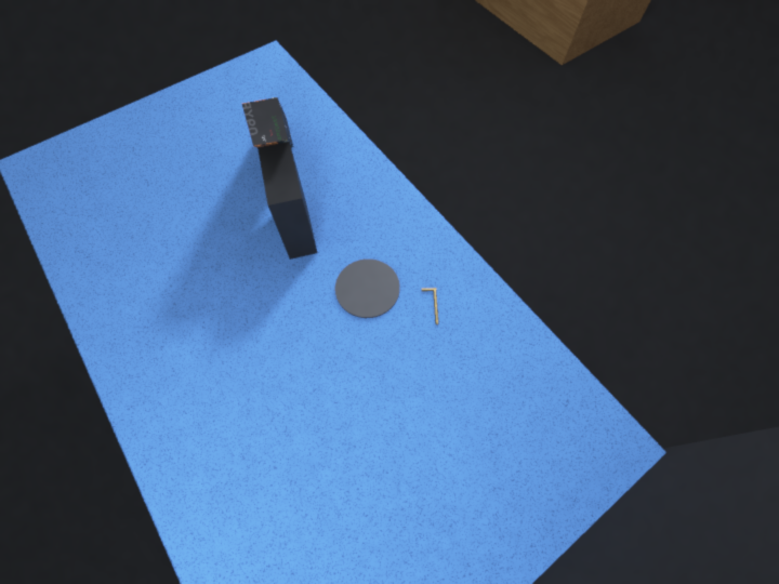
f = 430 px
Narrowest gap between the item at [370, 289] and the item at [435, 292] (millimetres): 30
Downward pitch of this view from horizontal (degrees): 64
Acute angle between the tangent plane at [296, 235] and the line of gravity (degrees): 0
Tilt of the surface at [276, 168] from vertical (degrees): 90
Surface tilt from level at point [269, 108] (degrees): 43
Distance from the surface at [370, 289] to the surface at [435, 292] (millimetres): 89
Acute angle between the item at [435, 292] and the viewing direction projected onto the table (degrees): 2
